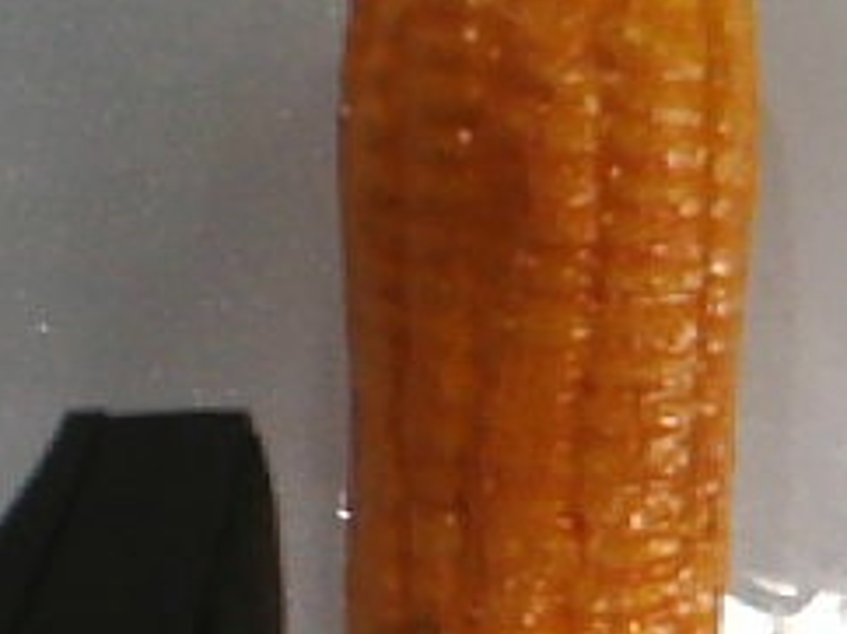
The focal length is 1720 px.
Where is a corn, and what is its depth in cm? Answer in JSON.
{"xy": [551, 71], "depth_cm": 16.7}
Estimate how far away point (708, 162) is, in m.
0.17
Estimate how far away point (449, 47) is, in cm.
16.9
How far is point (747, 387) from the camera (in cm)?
21.1
